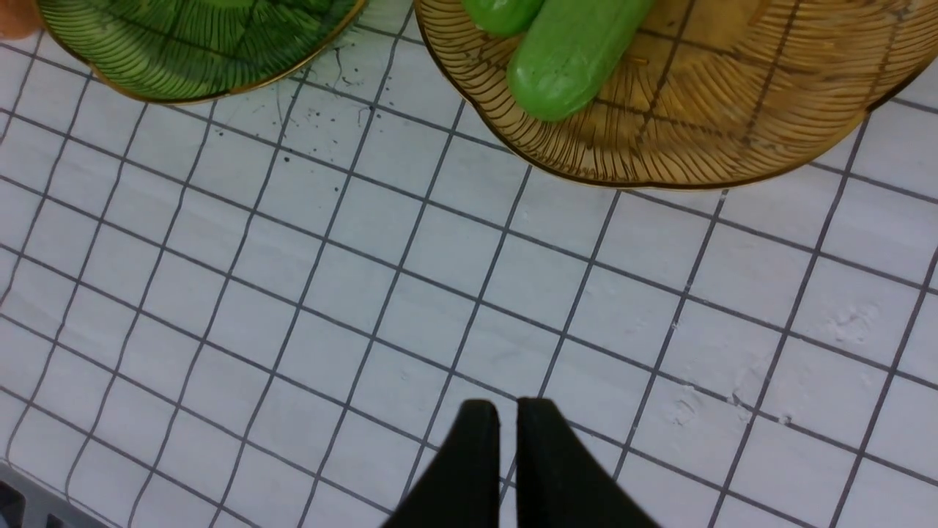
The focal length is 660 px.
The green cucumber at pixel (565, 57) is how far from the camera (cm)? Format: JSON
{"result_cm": 31.1}
